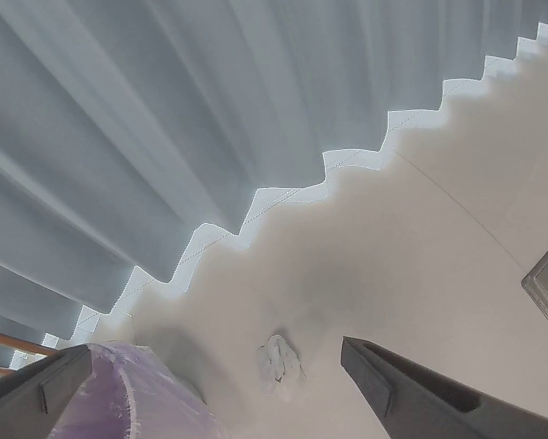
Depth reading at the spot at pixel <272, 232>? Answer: Approximately 65.8 centimeters.
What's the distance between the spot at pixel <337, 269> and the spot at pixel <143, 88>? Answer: Estimated: 48.3 centimeters.
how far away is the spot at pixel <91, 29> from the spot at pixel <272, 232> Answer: That's roughly 53.9 centimeters.
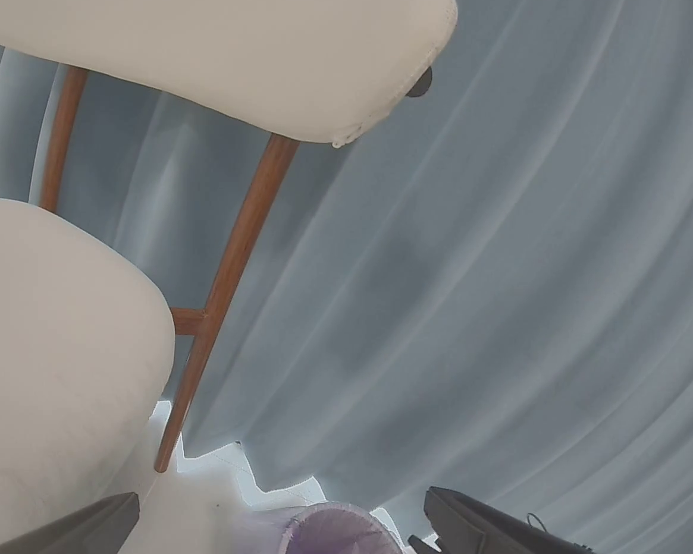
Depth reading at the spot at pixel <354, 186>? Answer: Approximately 37.3 centimeters.
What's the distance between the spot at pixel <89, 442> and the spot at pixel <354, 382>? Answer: Estimated: 38.0 centimeters.
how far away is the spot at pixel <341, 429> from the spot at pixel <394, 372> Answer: That's roughly 15.4 centimeters.
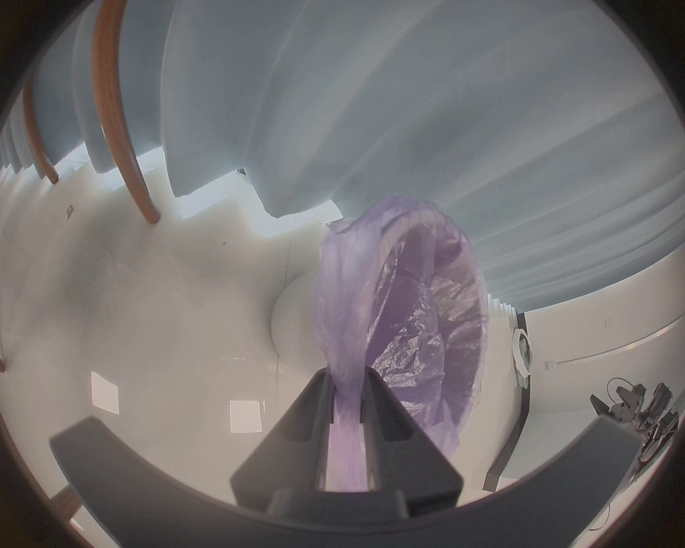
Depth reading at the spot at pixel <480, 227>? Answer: Approximately 37.6 centimeters.
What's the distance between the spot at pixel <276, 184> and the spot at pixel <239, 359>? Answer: Estimated: 28.2 centimeters.
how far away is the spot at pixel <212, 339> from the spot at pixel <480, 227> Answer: That's roughly 59.7 centimeters.
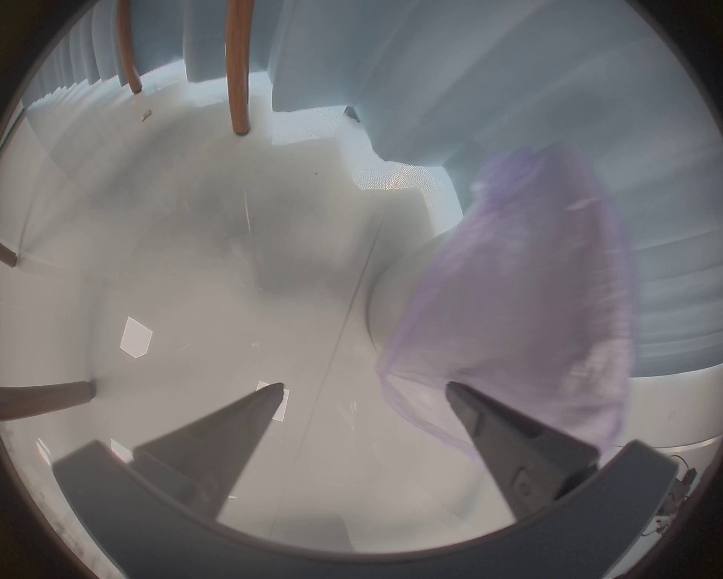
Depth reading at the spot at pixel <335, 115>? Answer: Approximately 28.7 centimeters.
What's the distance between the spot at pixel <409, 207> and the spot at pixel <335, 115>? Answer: Estimated: 22.8 centimeters.
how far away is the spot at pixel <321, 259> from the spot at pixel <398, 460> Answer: That's roughly 37.4 centimeters.
